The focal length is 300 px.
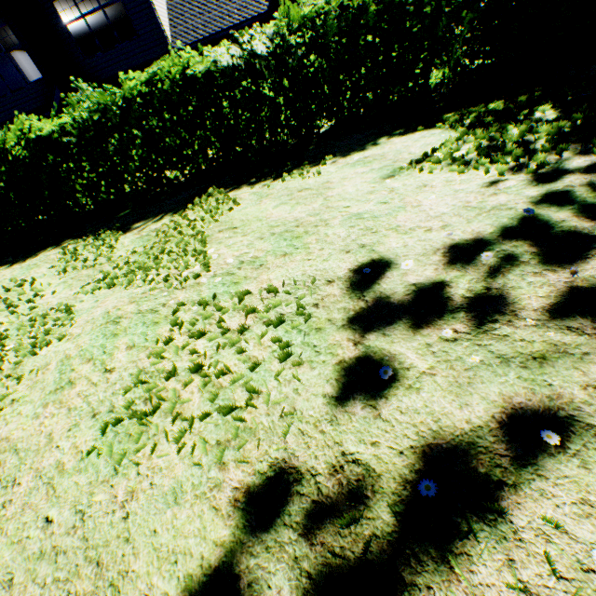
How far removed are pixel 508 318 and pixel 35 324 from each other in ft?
17.7

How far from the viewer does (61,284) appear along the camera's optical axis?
5090mm

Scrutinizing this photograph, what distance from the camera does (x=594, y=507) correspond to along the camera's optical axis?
1.07m

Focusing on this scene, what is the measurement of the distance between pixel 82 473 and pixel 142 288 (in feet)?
7.68

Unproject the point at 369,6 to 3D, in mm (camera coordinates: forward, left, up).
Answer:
(5715, -1366, 5599)

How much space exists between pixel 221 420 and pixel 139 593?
85cm

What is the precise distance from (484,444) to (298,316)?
149 centimetres

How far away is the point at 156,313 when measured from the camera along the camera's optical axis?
10.4 feet

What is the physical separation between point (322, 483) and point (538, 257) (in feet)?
6.67

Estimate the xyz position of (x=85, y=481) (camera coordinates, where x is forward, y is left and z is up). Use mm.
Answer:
(1948, 1391, -1202)

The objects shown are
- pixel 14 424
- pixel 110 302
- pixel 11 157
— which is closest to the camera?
pixel 14 424

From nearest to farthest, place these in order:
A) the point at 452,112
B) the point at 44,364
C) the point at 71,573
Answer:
the point at 71,573
the point at 44,364
the point at 452,112

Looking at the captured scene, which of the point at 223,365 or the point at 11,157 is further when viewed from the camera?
the point at 11,157

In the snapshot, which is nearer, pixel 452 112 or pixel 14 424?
pixel 14 424

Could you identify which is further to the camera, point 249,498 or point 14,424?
point 14,424

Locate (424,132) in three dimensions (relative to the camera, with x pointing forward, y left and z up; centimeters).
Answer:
(505, -214, 280)

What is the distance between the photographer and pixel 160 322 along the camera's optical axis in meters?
3.03

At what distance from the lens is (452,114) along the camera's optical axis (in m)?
5.16

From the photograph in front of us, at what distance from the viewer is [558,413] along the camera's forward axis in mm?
1330

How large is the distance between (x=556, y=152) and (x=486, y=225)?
4.89ft

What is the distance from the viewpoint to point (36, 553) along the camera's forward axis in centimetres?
169

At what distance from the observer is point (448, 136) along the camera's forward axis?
4535 mm

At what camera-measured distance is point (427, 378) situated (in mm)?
1672
